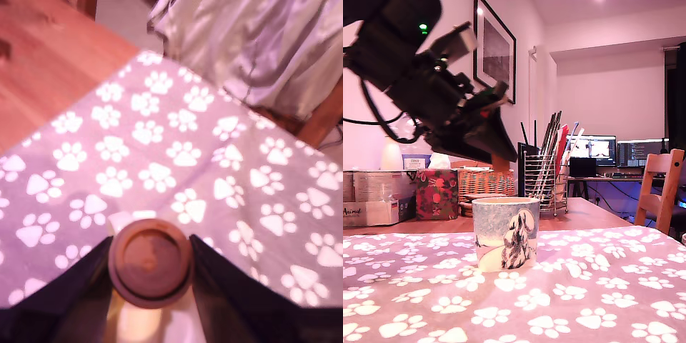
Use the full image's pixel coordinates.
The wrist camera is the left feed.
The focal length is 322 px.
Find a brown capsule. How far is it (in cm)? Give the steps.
Position in the image: (150, 262)
Endpoints: (150, 218), (150, 308)
Size in pixels = 308 − 218 = 90 px
True size ≈ 3.0 cm
Depth = focal length × true size ÷ size in pixels = 322 × 3.0 ÷ 90 = 10.7 cm
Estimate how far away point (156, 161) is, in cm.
31.5
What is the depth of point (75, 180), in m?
0.30
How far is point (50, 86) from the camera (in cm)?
37.1
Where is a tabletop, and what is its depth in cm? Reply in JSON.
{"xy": [142, 150], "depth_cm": 32.2}
